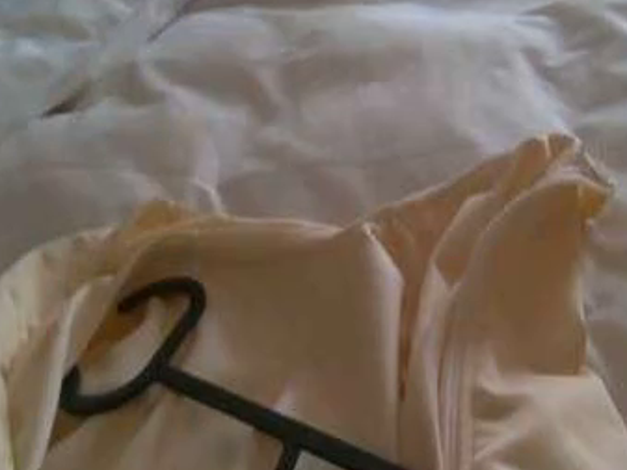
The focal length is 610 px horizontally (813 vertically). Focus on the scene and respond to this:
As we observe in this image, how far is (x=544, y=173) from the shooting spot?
0.35 m

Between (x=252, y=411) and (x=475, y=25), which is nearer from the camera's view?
(x=252, y=411)

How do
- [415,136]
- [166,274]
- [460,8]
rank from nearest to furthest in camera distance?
[166,274], [415,136], [460,8]

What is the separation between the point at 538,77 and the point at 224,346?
0.34 metres

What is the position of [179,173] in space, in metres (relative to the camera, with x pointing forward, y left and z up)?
(0.518, 0.107, 0.037)

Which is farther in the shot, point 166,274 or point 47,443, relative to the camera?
point 166,274

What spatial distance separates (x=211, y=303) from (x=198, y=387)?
0.07 meters

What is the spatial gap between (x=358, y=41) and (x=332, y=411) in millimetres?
439

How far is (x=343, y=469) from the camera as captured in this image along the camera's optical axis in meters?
0.25

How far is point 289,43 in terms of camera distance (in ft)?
2.34

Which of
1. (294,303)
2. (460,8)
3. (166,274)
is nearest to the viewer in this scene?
(294,303)

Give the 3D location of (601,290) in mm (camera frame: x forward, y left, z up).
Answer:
(316, -160, -23)

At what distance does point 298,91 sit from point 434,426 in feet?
1.33

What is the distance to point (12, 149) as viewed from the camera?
60.7cm

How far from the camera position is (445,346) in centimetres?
27.7

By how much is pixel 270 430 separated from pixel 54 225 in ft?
0.95

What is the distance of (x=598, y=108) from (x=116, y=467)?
38.7 centimetres

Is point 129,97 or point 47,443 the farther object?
point 129,97

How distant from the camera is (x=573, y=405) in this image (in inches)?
9.78

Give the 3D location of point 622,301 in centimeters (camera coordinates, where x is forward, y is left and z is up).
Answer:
(30.6, -16.7, -2.7)

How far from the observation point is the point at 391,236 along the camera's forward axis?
0.36 meters

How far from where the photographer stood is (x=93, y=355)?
36.2 cm

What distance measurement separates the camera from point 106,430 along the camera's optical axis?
1.043 feet
